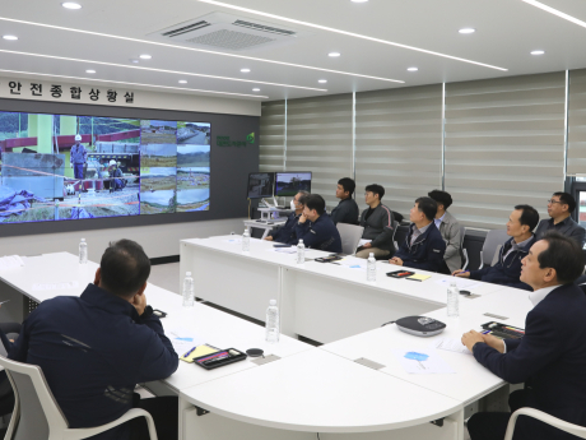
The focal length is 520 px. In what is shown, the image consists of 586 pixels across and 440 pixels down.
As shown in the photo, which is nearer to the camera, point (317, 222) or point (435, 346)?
point (435, 346)

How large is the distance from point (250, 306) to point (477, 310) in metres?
2.47

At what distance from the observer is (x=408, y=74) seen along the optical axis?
6.12 m

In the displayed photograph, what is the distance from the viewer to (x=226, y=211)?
9128mm

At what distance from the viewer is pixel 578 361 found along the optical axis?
2077mm

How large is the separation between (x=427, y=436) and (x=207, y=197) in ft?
23.4

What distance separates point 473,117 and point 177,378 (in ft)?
18.4

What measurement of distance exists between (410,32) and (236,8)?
1.46m

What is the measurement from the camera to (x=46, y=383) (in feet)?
5.81

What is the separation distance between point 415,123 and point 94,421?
623 cm

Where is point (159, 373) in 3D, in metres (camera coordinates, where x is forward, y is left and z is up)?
(2.00, 0.52, -0.59)

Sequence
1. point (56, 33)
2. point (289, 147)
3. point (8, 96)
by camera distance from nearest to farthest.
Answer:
1. point (56, 33)
2. point (8, 96)
3. point (289, 147)

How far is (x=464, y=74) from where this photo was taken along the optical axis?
6105 mm

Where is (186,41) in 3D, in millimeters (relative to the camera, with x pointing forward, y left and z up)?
(4274, 879, 1471)

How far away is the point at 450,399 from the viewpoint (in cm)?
206

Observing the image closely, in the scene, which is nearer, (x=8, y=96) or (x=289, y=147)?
(x=8, y=96)

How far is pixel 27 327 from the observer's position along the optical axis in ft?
6.27

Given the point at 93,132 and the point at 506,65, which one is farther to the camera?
the point at 93,132

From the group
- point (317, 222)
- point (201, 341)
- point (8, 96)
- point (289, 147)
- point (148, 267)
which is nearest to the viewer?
point (148, 267)

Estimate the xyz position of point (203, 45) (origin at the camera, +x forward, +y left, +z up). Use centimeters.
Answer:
(442, 77, 148)

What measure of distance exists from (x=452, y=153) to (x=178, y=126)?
4192 mm

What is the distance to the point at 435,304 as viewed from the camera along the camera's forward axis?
138 inches

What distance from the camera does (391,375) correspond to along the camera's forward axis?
2.27m
